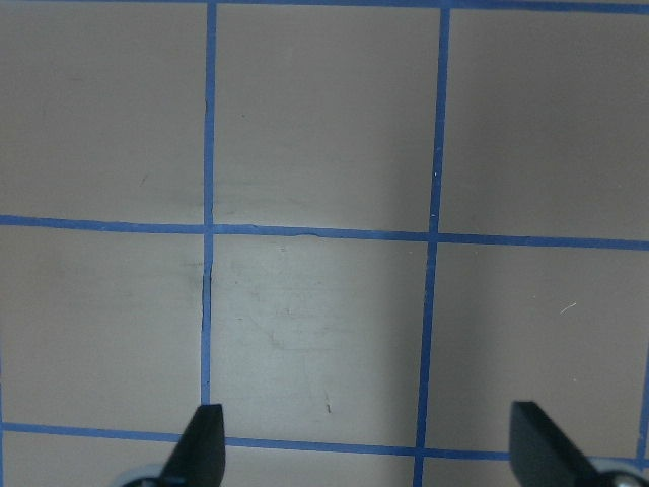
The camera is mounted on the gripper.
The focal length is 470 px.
How far is the spot at pixel (618,350) located from the spot at pixel (341,359) in centimetres?
Best guess: 29.6 centimeters.
Estimate the distance from the camera to the spot at pixel (354,317). Measure in centimetres.
Its depth is about 50.8 centimeters.
What's the camera's distance to the spot at pixel (236,274) in centimetres?
Its depth is about 50.8 centimeters.
distance the spot at pixel (608,236) and the spot at pixel (236,274)
Measure in centimetres.
39.5 centimeters or so.
How far is the spot at pixel (618,350) from where the picture was taken in centimetres?
It's 50.0 centimeters away.
If I drew a straight line from the spot at pixel (604,246) to the spot at pixel (54,276), how long would it be in centimetres?
Close to 59.3 centimeters.
